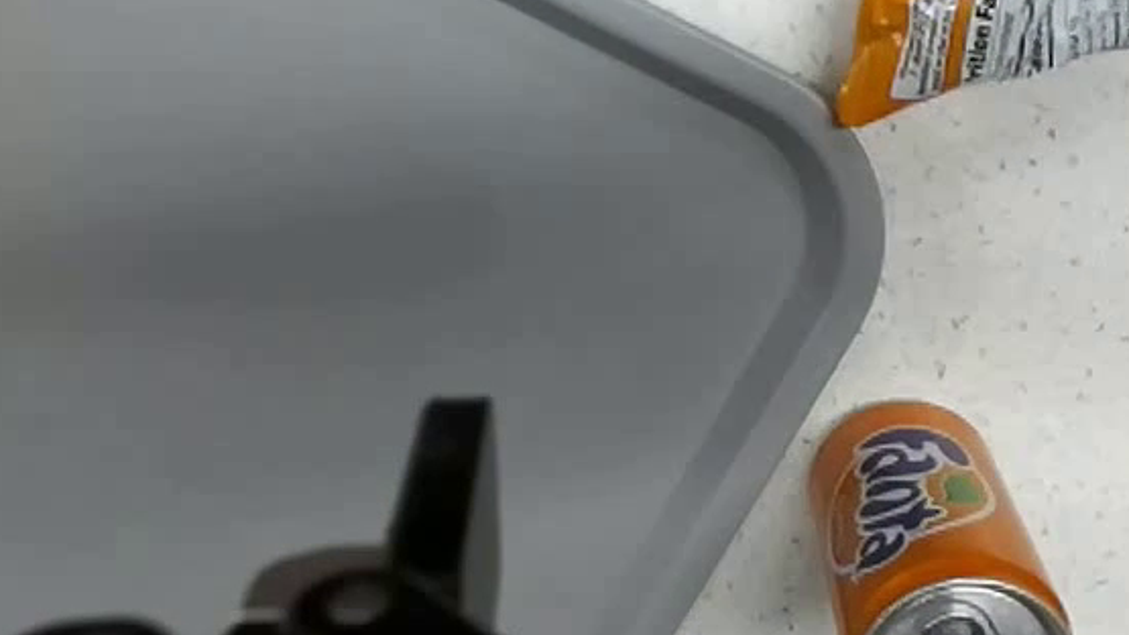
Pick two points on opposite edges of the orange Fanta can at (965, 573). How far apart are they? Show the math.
Physical size: about 5.2 cm
Edges: (833, 599), (1039, 559)
Apparent size = sqrt((1039 - 833)^2 + (599 - 559)^2) = 210 px
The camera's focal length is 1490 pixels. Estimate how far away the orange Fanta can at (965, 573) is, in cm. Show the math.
Distance from the camera = focal length * physical size / apparent size = 1490 * 5.2 / 210 = 36.9 cm
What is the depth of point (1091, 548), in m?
0.469
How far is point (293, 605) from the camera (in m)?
0.114
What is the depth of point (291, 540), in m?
0.472
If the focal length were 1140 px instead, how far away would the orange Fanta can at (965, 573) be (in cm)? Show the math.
Distance from the camera = focal length * physical size / apparent size = 1140 * 5.2 / 210 = 28.2 cm
